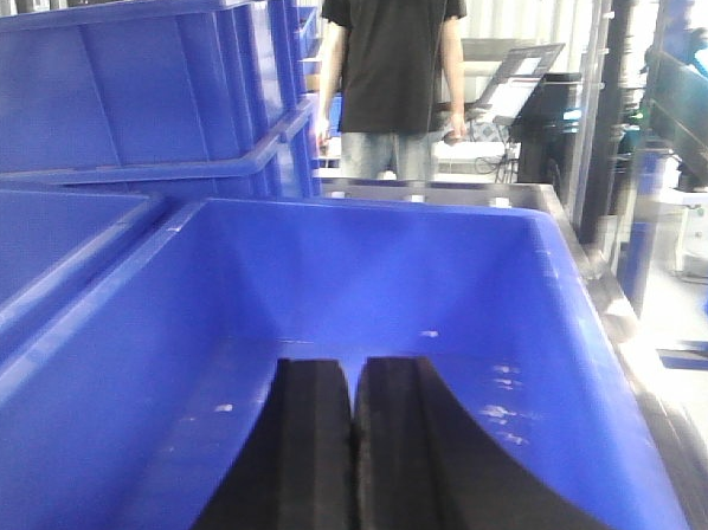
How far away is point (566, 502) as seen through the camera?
0.08 meters

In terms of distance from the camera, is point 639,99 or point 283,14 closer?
point 283,14

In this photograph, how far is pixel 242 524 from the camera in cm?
7.6

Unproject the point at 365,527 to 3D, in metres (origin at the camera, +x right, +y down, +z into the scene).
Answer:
(0.001, 0.033, 0.076)

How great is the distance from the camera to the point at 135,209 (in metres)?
0.56

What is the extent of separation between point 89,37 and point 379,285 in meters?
0.37

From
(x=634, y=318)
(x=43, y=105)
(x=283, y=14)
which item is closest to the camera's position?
(x=43, y=105)

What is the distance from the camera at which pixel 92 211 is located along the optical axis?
0.60 metres

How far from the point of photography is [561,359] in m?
0.41

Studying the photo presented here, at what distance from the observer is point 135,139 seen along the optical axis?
0.60m

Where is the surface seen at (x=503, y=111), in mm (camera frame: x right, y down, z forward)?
(395, -405, 1536)

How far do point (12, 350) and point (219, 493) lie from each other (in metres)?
0.38

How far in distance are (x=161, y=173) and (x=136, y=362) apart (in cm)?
22.3

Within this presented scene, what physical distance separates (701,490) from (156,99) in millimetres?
562

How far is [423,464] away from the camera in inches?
3.38

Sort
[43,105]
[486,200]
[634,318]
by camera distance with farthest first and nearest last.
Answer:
[486,200] > [634,318] > [43,105]

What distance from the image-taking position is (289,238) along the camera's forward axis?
1.959 ft

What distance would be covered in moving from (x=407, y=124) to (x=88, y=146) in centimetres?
176.9

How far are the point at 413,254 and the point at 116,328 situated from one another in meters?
0.28

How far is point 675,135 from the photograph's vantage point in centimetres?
80.8

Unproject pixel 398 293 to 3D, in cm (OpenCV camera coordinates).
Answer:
(4.6, 3.0, 60.7)

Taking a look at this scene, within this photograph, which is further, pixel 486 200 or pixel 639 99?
pixel 486 200

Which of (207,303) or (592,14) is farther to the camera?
(592,14)
